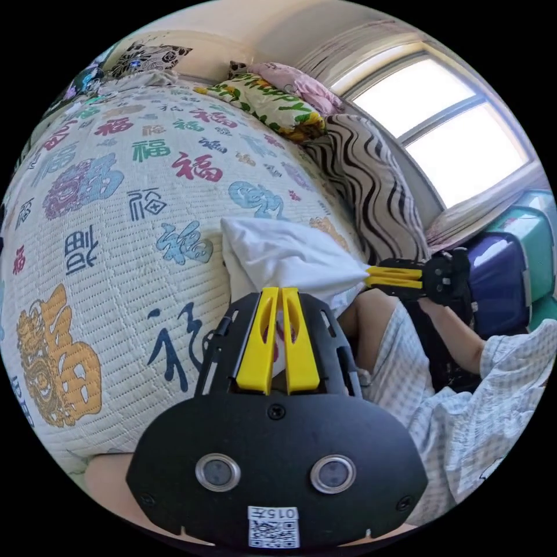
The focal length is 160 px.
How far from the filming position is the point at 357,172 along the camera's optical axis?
59.9cm

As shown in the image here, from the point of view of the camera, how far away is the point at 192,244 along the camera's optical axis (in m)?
0.225

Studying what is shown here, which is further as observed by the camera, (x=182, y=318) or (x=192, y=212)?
(x=192, y=212)

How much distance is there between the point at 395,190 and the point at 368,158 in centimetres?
20.3

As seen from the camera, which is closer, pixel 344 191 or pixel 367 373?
pixel 367 373

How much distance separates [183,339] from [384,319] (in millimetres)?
476

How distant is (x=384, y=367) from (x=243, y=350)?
1.265 ft

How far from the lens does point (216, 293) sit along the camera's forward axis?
0.734 feet

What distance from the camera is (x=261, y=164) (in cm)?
43.0

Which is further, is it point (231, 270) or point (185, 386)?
point (231, 270)

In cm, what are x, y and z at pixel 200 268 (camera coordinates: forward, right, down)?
(22.1, -11.9, -2.1)

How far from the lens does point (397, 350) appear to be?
327 mm

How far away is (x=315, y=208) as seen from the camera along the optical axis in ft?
1.715

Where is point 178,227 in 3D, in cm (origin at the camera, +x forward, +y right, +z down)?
(21.7, -16.3, -8.8)

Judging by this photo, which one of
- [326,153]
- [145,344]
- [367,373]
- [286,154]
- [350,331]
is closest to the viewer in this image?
[145,344]

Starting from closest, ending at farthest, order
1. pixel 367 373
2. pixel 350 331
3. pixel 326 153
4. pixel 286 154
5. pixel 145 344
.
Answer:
pixel 145 344 < pixel 367 373 < pixel 350 331 < pixel 286 154 < pixel 326 153

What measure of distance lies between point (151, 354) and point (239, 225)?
224 millimetres

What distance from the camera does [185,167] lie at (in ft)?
0.844

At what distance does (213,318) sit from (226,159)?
401mm

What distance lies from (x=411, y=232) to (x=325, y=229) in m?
0.416

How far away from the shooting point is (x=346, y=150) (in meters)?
0.611

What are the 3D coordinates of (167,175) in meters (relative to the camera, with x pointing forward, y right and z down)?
(0.227, -0.224, -0.210)

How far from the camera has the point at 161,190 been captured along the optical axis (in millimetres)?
213
